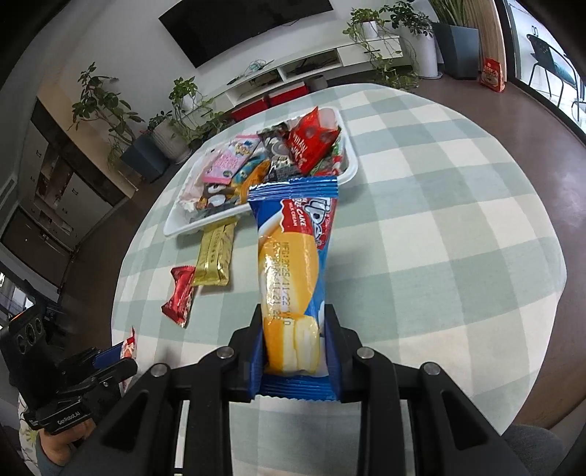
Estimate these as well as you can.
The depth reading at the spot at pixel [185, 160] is one hundred ninety-four centimetres.
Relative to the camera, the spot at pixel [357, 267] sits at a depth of eighteen centimetres.
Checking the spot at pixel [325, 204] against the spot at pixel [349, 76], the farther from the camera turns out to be the spot at pixel [349, 76].
